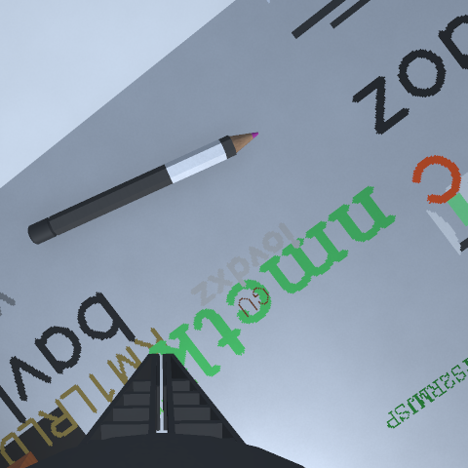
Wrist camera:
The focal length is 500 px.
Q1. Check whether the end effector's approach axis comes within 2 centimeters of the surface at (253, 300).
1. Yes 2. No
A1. 2. No

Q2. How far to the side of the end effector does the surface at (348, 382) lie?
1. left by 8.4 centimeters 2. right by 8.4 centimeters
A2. 2. right by 8.4 centimeters

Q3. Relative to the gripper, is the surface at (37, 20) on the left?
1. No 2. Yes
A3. 2. Yes

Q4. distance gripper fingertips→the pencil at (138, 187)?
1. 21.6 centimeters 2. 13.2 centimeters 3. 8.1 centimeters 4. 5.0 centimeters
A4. 3. 8.1 centimeters

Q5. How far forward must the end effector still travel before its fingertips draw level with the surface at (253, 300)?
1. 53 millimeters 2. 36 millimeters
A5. 1. 53 millimeters

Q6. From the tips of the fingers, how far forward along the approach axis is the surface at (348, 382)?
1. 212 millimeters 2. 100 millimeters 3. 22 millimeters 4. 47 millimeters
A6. 4. 47 millimeters

